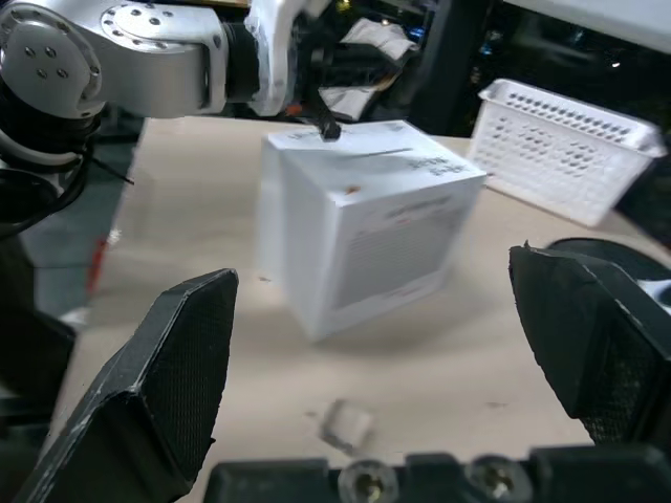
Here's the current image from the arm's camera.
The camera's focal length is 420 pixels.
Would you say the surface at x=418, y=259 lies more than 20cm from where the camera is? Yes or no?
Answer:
yes
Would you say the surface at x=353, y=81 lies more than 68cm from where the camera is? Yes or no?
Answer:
no
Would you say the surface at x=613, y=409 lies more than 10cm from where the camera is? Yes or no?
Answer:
no
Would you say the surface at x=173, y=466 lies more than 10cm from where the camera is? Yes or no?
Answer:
no
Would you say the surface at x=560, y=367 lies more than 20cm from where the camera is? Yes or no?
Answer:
no
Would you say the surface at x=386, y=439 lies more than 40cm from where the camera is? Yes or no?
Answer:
no
